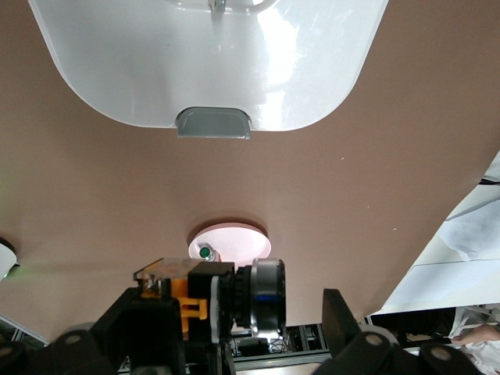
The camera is 14.8 inches above the table.
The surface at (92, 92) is 5.9 inches above the table.
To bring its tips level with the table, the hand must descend 12.2 inches.
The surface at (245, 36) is 6.0 inches above the table.
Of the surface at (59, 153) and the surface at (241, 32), the surface at (59, 153) is lower.
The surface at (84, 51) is 5.9 inches above the table.
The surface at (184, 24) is 6.0 inches above the table.
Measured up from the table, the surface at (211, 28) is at 6.0 inches.
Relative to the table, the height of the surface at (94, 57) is 6.0 inches.
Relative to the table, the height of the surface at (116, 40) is 6.0 inches.
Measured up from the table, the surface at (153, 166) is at 0.0 inches.
